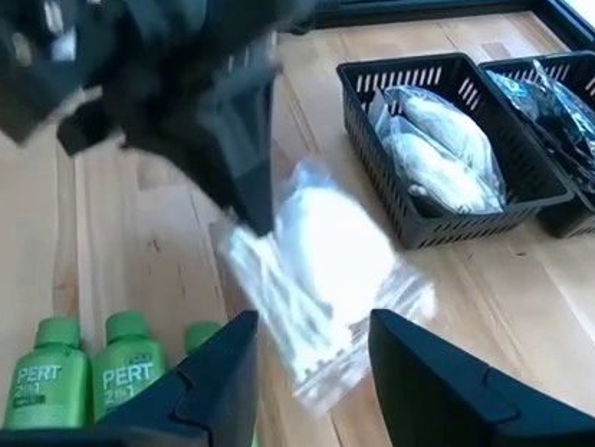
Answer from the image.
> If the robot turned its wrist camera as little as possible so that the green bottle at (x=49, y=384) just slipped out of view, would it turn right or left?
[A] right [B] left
[A] right
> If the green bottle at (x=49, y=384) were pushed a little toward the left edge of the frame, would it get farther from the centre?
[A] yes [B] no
[A] yes
